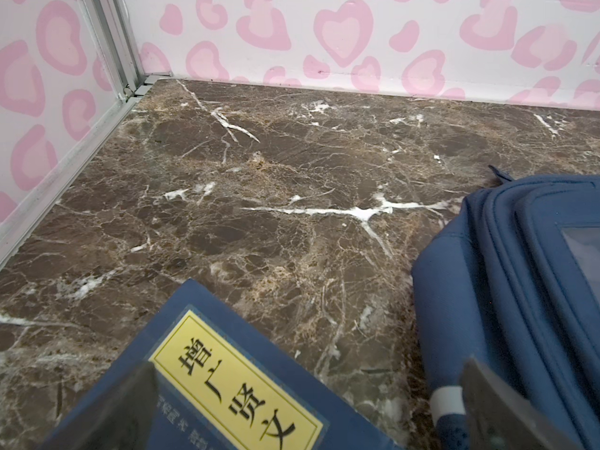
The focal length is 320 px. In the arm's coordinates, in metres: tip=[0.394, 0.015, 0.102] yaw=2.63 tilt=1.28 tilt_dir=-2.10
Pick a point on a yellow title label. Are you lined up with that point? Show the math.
Yellow title label: at (256, 414)
Where the gripper would land if it went straight down: (296, 449)
Offset right in the picture: about -0.020 m
Offset up in the picture: about 0.013 m
Picture right, in the arm's axes = (cos(yaw), sin(yaw)) = (cos(2.63), sin(2.63)) = (-0.872, 0.490)
Picture up, in the arm's axes = (-sin(yaw), cos(yaw)) = (-0.490, -0.872)
Move = offset right * picture right + offset up * picture up = -0.020 * (-0.872, 0.490) + 0.013 * (-0.490, -0.872) = (0.011, -0.021) m
New position = tip + move = (0.394, 0.015) + (0.011, -0.021) = (0.405, -0.006) m
Distance to move = sqrt(0.011^2 + (-0.021)^2) = 0.024 m
Lined up (within 0.02 m)? 0.024 >= 0.02, so no
